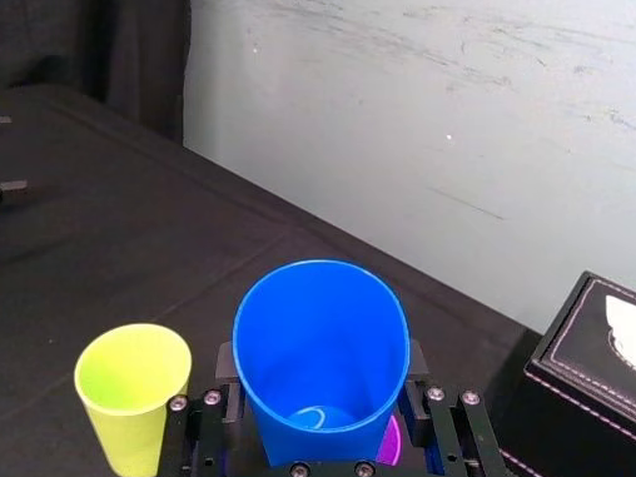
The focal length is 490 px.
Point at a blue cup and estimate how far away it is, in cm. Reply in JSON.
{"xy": [319, 358], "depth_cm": 19.7}
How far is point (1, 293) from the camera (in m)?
0.428
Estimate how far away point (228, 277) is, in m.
0.476
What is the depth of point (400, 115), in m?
0.758
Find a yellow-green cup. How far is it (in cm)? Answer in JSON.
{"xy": [133, 397], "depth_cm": 32.4}
